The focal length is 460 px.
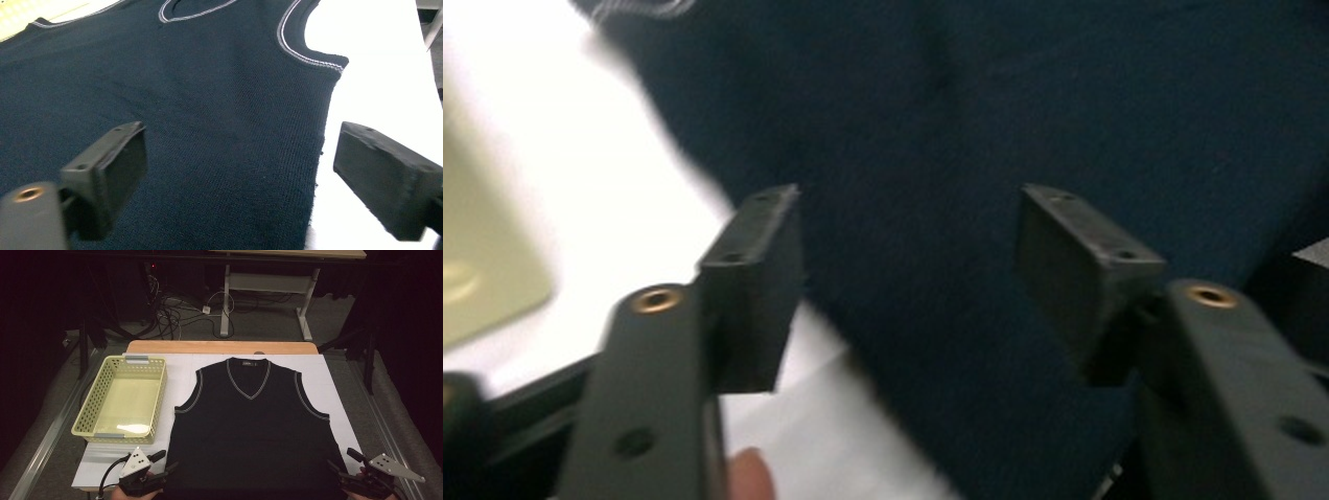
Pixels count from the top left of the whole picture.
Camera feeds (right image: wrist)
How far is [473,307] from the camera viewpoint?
103mm

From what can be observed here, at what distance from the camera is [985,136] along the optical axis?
184 millimetres

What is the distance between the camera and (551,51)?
17.9 cm

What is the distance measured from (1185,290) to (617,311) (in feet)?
0.282

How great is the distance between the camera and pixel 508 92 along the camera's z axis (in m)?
0.161

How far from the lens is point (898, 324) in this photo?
0.129 metres

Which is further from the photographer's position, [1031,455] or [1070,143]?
[1070,143]

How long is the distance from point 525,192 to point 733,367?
0.110 m

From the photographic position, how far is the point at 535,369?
0.107 meters

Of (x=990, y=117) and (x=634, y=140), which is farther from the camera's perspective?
(x=990, y=117)

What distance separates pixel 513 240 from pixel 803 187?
7.9 centimetres

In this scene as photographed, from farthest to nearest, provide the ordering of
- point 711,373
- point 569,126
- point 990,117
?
point 990,117 → point 569,126 → point 711,373

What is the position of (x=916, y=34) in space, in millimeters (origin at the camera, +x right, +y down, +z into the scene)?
(15, -107, 224)

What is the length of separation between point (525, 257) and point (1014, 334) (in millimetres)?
127

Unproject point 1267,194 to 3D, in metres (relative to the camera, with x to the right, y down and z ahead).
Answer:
(0.165, -0.024, 0.194)

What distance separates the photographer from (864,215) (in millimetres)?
150

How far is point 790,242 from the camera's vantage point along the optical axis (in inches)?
3.76
